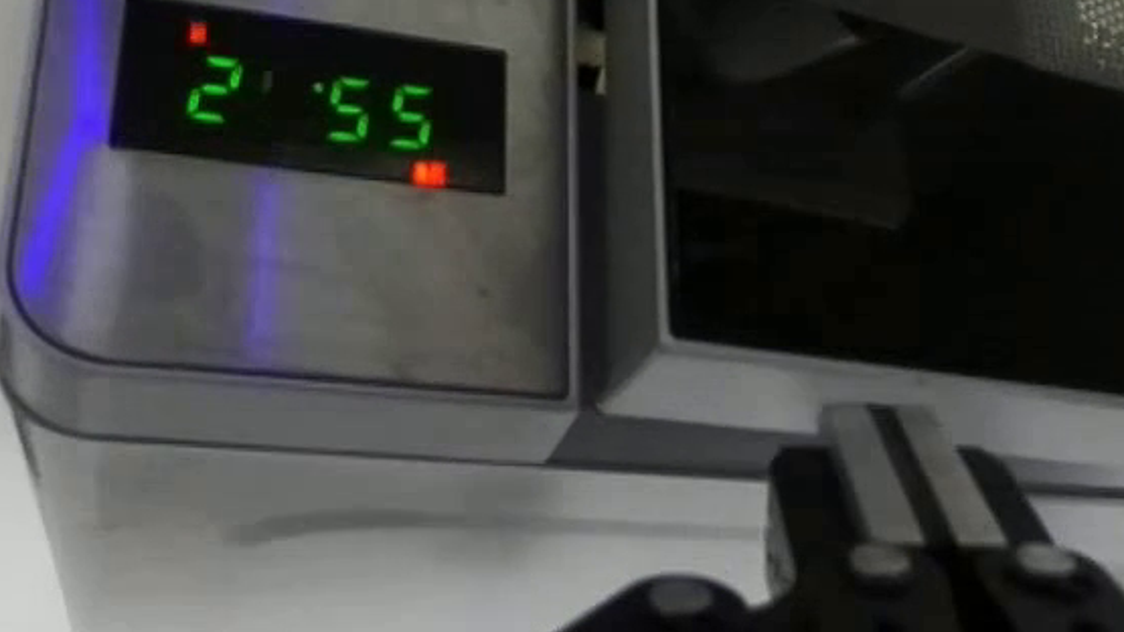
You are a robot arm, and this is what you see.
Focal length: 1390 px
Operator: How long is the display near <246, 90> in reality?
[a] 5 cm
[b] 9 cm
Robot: [a] 5 cm
